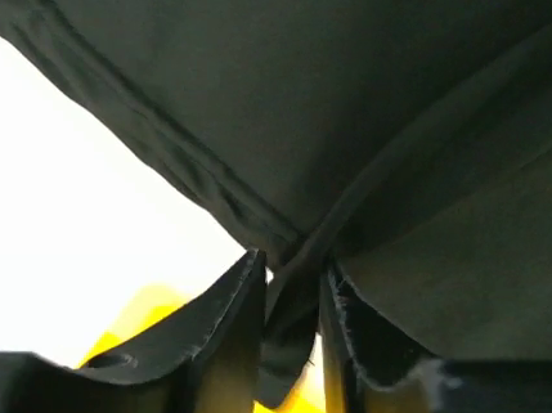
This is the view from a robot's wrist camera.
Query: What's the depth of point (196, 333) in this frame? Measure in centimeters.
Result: approximately 8.8 centimeters
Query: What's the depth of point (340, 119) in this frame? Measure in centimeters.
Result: approximately 14.2 centimeters
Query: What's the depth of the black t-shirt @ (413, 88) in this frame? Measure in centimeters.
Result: approximately 13.0 centimeters
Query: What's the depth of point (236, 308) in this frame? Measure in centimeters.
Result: approximately 10.8 centimeters
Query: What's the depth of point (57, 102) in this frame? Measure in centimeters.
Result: approximately 19.1 centimeters
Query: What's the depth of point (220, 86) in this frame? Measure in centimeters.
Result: approximately 15.2 centimeters
